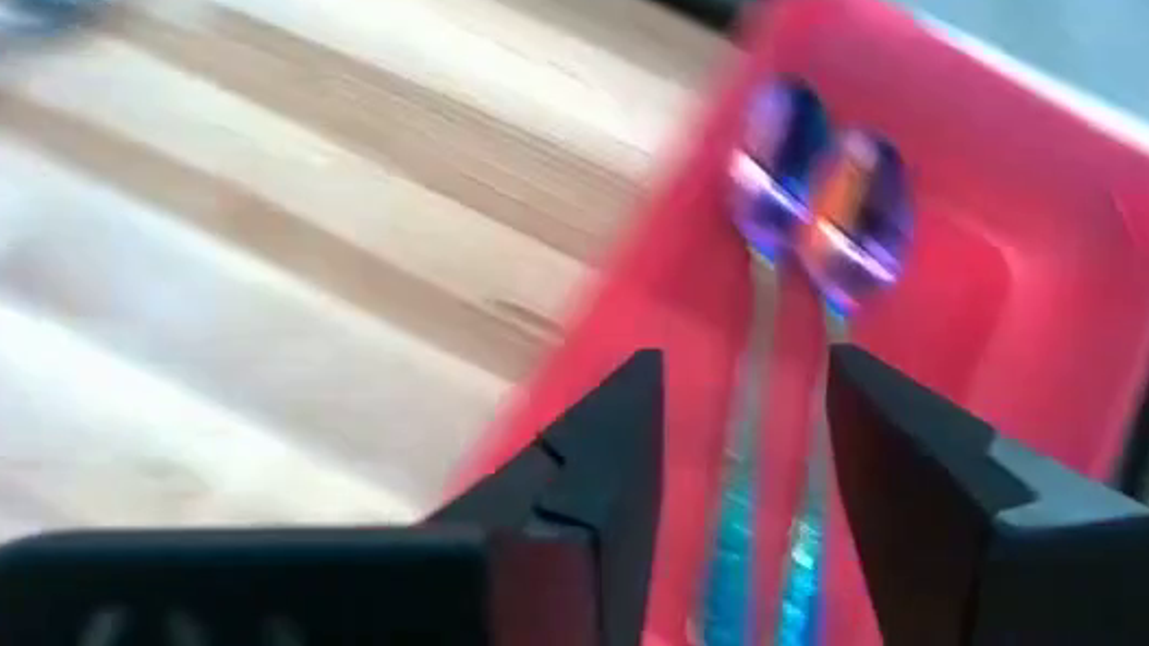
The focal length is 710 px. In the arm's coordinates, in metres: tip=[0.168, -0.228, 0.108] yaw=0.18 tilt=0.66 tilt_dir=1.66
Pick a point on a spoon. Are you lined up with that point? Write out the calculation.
Spoon: at (851, 245)
Spot straight below the gripper: (689, 425)
Error right in the picture ≈ 0.049 m
Error up in the picture ≈ 0.054 m
Picture right, in the arm's axes = (cos(yaw), sin(yaw)) = (cos(0.18), sin(0.18)) = (0.984, 0.179)
Picture up, in the arm's axes = (-sin(yaw), cos(yaw)) = (-0.179, 0.984)
Move = error right · picture right + error up · picture up = 0.049 · (0.984, 0.179) + 0.054 · (-0.179, 0.984) = (0.039, 0.062) m
Goal = tip + move = (0.168, -0.228) + (0.039, 0.062) = (0.207, -0.166) m
Distance to move = √(0.039² + 0.062²) = 0.073 m
Lined up (within 0.02 m)? 0.073 ≥ 0.02, so no
